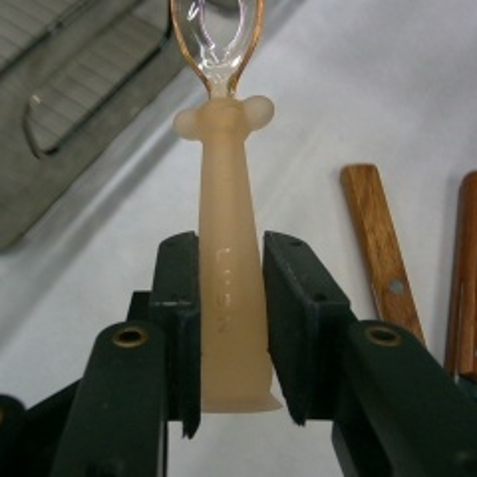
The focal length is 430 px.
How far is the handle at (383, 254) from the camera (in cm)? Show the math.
Real size ≈ 1.5 cm
Edges: (365, 260), (400, 250)
Apparent size = √((400 - 365)² + (260 - 250)²) = 36 px
Distance from the camera = focal length × real size / apparent size = 430 × 1.5 / 36 = 17.9 cm
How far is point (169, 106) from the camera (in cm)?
21.6
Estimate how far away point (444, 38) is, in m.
0.256
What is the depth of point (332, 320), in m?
0.070
